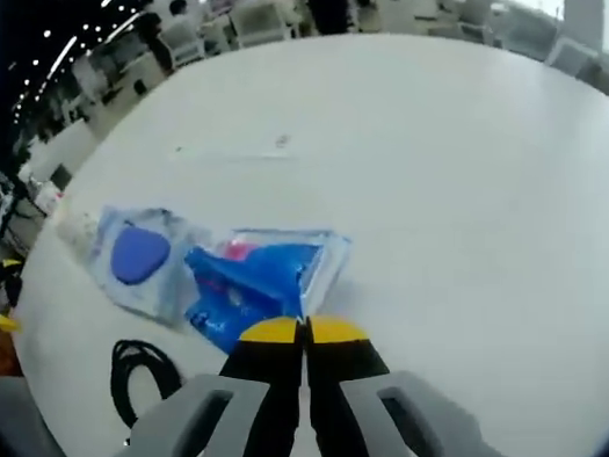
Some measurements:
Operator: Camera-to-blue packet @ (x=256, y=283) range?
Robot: Looks like 14 cm.
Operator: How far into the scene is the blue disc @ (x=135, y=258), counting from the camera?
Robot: Around 24 cm.
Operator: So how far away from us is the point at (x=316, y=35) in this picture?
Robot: About 202 cm.
